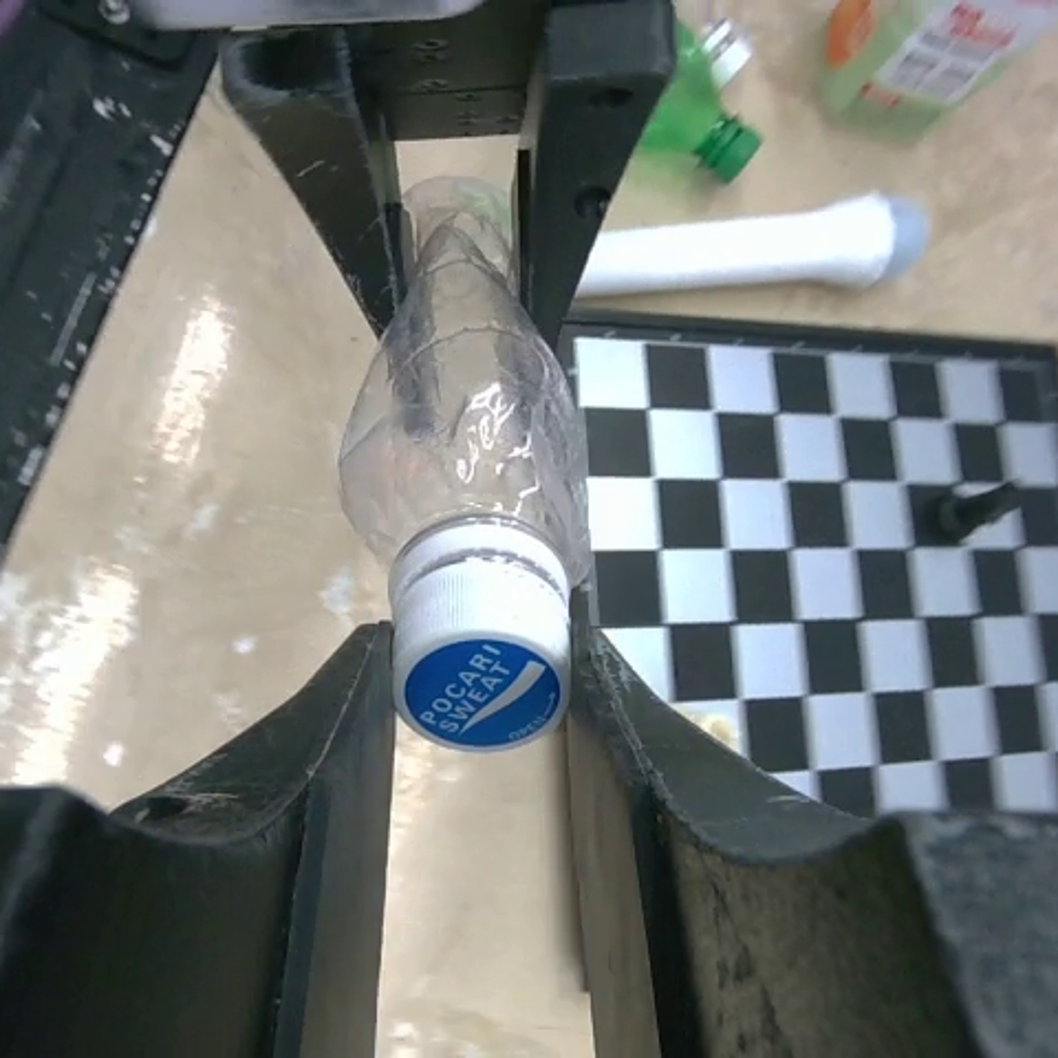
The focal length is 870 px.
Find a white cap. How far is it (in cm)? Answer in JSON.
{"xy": [481, 589], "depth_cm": 13.5}
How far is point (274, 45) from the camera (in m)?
0.139
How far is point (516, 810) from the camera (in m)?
0.073
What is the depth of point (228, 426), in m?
0.400
